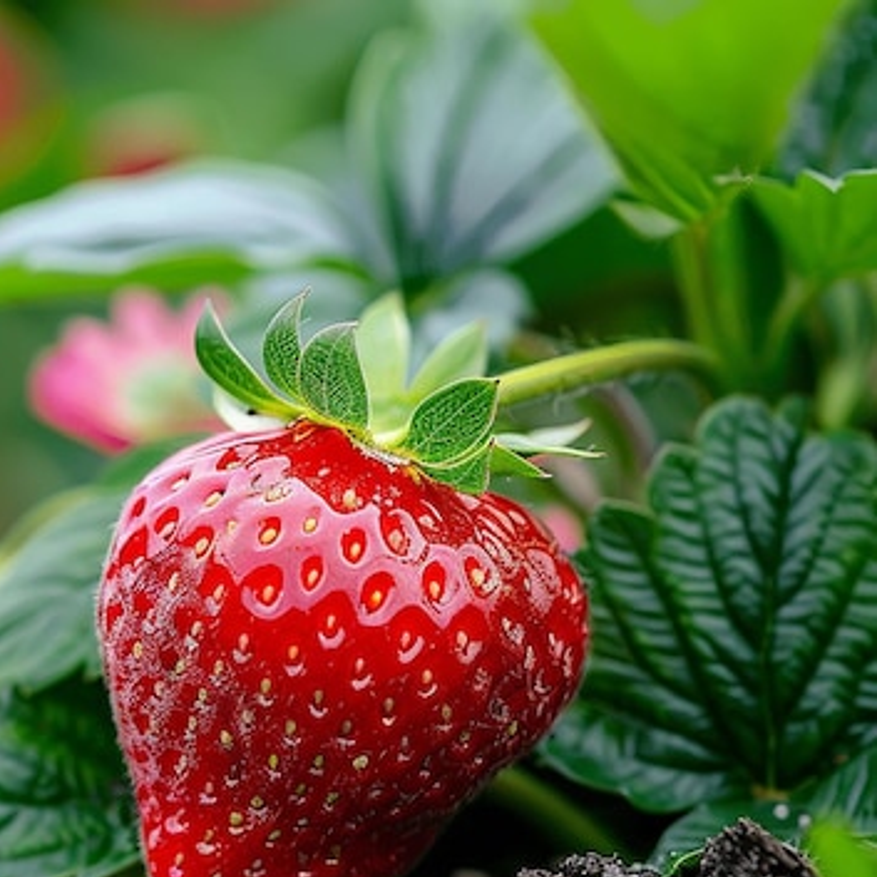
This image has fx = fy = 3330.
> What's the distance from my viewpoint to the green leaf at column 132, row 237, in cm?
Looks like 28.4 centimetres.
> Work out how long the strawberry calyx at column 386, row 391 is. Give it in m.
My estimate is 0.029 metres.
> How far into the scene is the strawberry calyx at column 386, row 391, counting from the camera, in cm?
Maybe 24.3 centimetres.
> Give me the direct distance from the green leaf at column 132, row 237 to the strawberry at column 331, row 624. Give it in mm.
Somewhere around 65 millimetres.
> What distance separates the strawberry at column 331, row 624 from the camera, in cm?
Its depth is about 22.8 centimetres.
